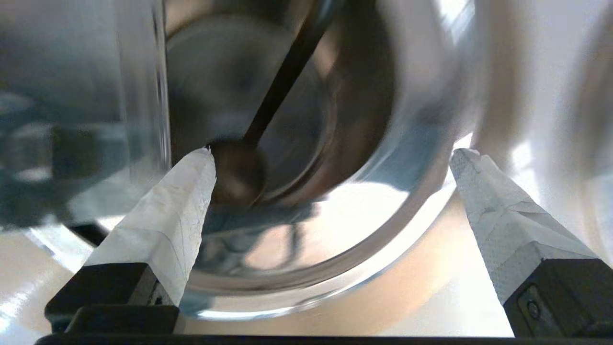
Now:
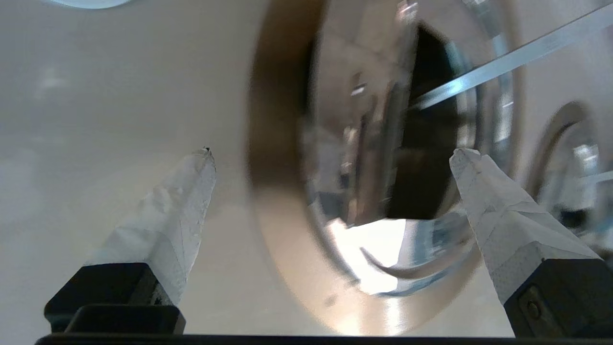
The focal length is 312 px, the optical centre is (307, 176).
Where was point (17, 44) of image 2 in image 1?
out of view
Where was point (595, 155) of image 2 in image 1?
out of view
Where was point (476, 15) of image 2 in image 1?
out of view
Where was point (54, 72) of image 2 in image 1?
out of view
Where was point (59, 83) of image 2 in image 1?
out of view
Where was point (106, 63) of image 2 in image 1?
out of view
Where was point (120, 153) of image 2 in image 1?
out of view
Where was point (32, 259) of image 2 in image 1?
out of view
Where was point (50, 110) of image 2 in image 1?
out of view
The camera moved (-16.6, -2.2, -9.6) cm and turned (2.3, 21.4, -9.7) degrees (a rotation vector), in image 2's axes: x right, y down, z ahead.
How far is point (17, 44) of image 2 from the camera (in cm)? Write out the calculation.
Same point in image 1: out of view, so can't triangulate
Depth: about 10.1 cm
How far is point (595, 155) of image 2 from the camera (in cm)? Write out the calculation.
Same point in image 1: out of view, so can't triangulate
Depth: about 48.1 cm
